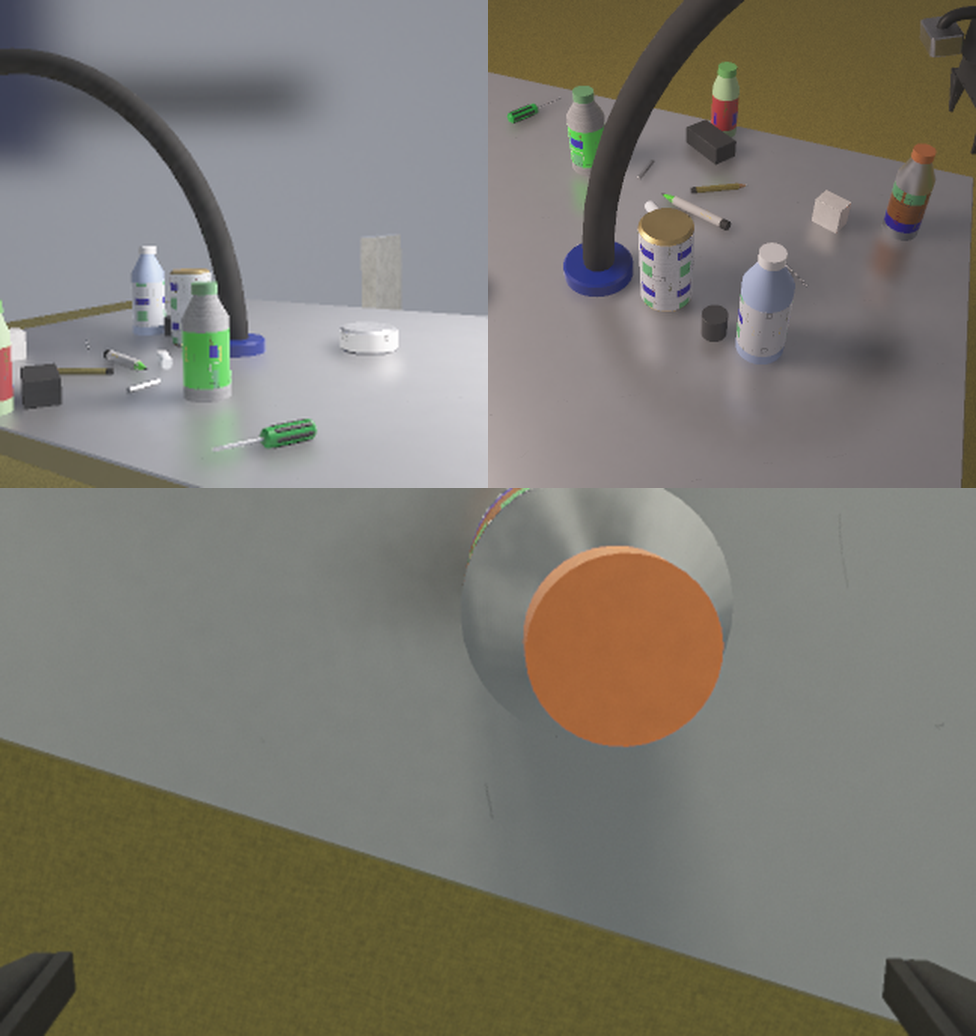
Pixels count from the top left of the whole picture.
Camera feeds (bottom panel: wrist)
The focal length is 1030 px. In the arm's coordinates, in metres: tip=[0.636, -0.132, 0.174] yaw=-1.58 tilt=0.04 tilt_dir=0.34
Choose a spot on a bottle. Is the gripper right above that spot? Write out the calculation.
Bottle: at (599, 610)
Going straight down, the gripper lands at: (486, 663)
Gap right in the picture ~ 0.018 m
Gap up in the picture ~ 0.036 m
Picture right, in the arm's axes = (cos(yaw), sin(yaw)) = (cos(-1.58), sin(-1.58)) = (-0.009, -1.000)
Picture up, in the arm's axes = (-sin(yaw), cos(yaw)) = (1.000, -0.009)
Move = gap right * picture right + gap up * picture up = 0.018 * (-0.009, -1.000) + 0.036 * (1.000, -0.009) = (0.036, -0.018) m
Goal = tip + move = (0.636, -0.132) + (0.036, -0.018) = (0.672, -0.150) m
Distance to move = sqrt(0.036**2 + (-0.018)**2) = 0.040 m
Lined up (within 0.02 m)? 0.040 >= 0.02, so no
